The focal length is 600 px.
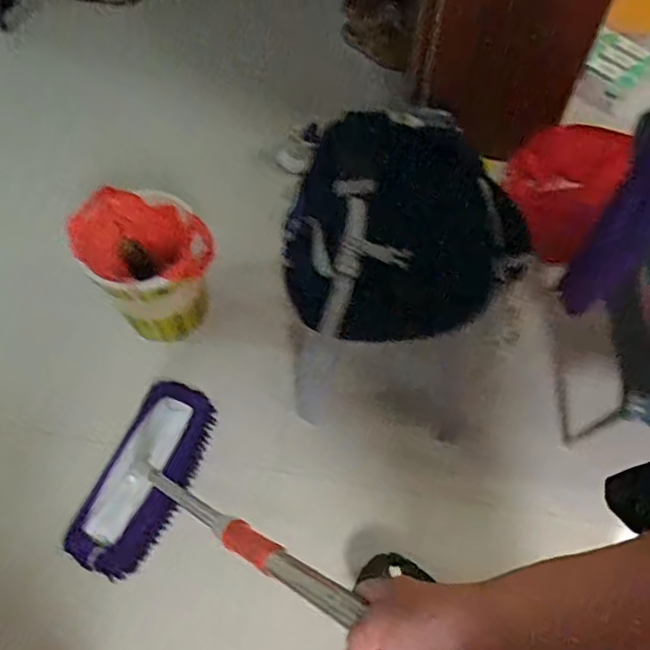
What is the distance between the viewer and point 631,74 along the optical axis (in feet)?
5.72

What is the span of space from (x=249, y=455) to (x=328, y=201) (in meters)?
0.61

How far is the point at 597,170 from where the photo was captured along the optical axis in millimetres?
1400

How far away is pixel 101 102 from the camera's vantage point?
2289 millimetres

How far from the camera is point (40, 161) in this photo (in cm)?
228.1

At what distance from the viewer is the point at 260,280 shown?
57.21 inches

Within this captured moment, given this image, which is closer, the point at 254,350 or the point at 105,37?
the point at 254,350

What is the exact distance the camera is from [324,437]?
1.28 meters

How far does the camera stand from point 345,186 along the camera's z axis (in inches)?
35.82

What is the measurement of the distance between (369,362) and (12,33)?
1.76 metres

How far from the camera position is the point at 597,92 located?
177.7cm

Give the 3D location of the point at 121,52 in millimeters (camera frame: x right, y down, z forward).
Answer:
(-723, -967, 2117)

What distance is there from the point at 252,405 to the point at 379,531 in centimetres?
37.9

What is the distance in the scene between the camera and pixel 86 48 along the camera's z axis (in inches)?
85.76

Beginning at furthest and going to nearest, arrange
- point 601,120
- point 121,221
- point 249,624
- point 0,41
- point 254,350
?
point 0,41 > point 601,120 > point 254,350 > point 121,221 > point 249,624

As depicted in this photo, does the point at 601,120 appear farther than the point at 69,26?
No

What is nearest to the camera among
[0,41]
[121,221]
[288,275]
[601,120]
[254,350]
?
[288,275]

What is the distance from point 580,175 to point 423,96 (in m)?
0.53

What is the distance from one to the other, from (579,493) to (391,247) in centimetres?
70.9

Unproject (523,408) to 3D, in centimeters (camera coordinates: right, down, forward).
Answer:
(44.3, 18.6, 133.1)

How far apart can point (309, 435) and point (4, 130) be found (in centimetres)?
180.0

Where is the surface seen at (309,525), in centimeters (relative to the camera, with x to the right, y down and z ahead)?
(-3.2, 40.9, 121.4)

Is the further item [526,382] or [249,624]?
[526,382]
